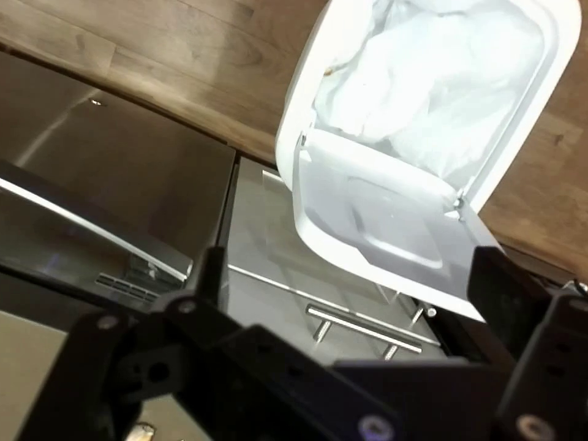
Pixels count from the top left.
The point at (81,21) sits 1056 millimeters from the camera.
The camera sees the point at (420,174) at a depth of 683 millimeters.
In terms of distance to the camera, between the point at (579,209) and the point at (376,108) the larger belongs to the point at (579,209).
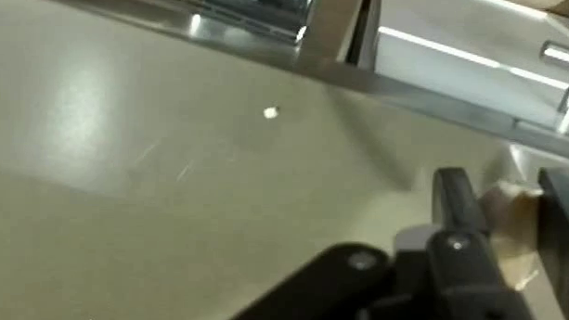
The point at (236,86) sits 243 millimeters from the camera.
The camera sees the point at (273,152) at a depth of 249 millimeters.
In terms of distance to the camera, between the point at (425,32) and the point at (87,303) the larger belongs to the point at (425,32).
